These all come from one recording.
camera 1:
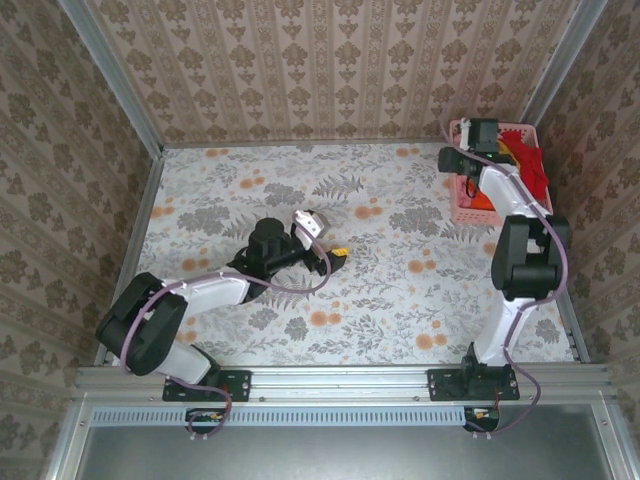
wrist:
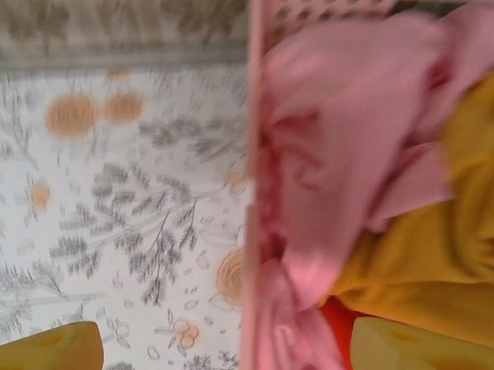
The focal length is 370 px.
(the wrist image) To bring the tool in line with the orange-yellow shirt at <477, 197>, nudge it right.
